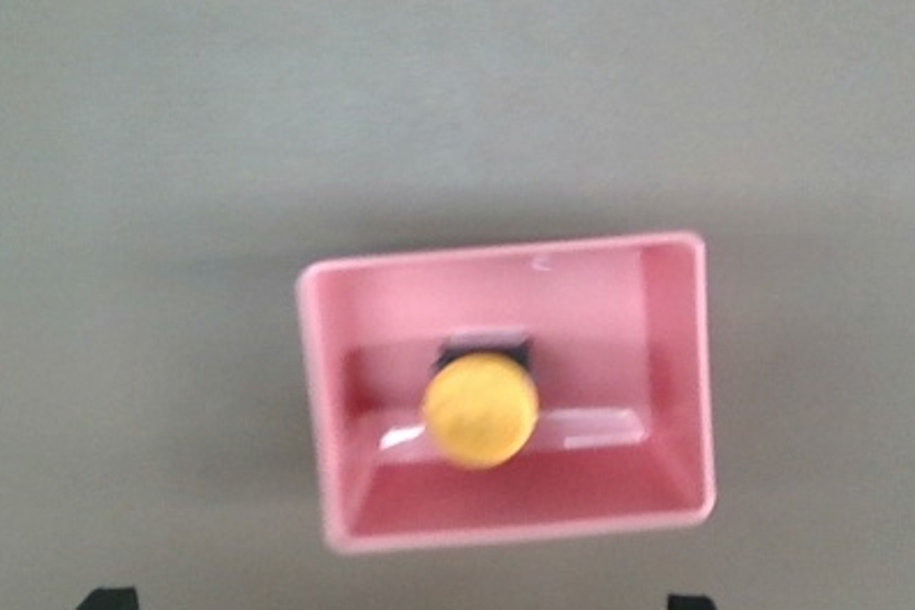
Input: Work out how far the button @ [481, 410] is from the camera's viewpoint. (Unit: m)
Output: 0.315m
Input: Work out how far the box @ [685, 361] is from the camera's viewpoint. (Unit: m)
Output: 0.352m
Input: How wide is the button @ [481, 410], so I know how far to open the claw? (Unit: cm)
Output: 4.2cm
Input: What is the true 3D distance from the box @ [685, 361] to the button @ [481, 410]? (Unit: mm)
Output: 90mm
